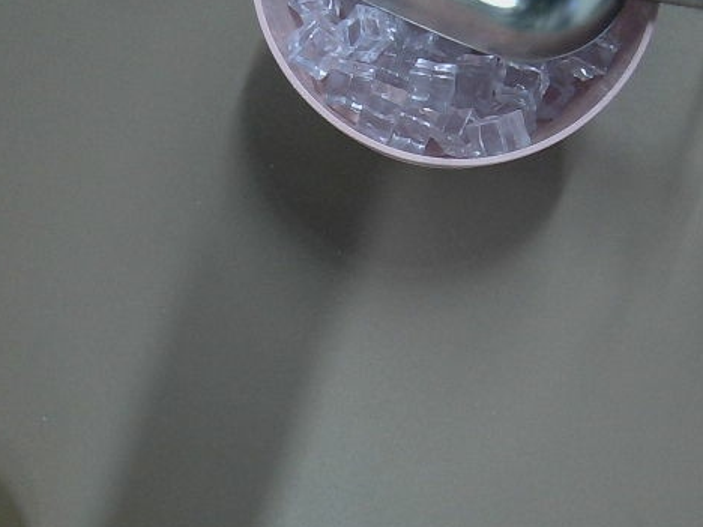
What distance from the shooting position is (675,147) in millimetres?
414

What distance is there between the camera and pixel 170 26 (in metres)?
0.437

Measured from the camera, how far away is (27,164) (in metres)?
0.432

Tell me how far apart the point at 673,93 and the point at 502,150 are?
0.142 m

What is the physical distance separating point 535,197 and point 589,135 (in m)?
0.050

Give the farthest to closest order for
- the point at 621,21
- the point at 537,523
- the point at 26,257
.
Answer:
1. the point at 26,257
2. the point at 537,523
3. the point at 621,21

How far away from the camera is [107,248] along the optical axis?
42.5 cm

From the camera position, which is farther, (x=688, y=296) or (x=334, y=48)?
(x=688, y=296)

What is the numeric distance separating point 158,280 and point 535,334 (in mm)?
227

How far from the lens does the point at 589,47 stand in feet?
1.165

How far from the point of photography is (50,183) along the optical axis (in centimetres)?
43.1

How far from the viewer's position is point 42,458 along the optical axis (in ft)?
1.361

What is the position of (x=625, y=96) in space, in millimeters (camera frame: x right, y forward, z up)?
(167, 419, 102)

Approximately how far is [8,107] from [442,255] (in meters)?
0.277

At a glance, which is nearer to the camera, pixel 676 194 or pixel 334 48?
pixel 334 48

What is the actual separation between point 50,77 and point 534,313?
12.78 inches

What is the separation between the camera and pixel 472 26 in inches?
13.30

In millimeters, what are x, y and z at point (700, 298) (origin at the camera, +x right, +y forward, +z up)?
(210, 405, -21)

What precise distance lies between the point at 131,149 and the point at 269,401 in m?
0.173

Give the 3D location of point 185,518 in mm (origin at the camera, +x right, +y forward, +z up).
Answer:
(-97, 407, -150)

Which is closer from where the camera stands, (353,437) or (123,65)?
(353,437)

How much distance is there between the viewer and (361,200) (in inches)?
16.57

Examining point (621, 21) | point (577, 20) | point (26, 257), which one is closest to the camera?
point (577, 20)
